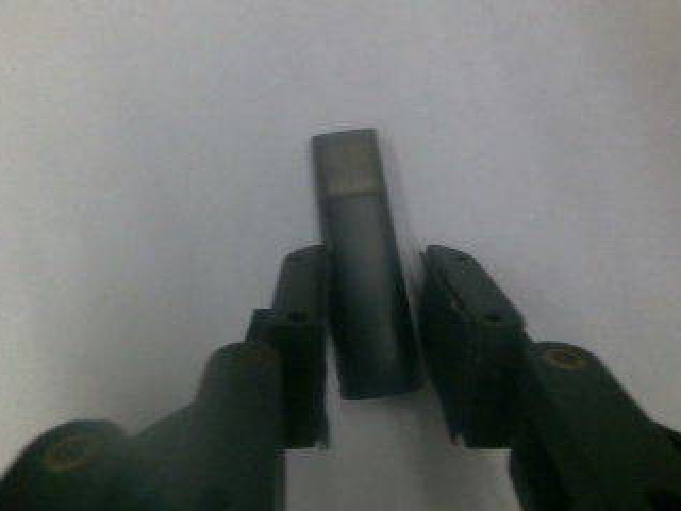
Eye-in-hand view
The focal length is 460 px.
The camera is separated from the spot at (262, 305) by 11.4 cm.
Relative to the camera, the spot at (128, 56) sits at a depth of 12.3 cm.
Between the spot at (599, 226) and the spot at (569, 354), the nearer to the camera turns out to be the spot at (569, 354).
The spot at (101, 297) sits 11.6 cm from the camera.
The depth of the spot at (201, 360) is 11.3 cm.
Measured point to point, the spot at (201, 360) and the spot at (599, 226) are 10.2 cm apart.
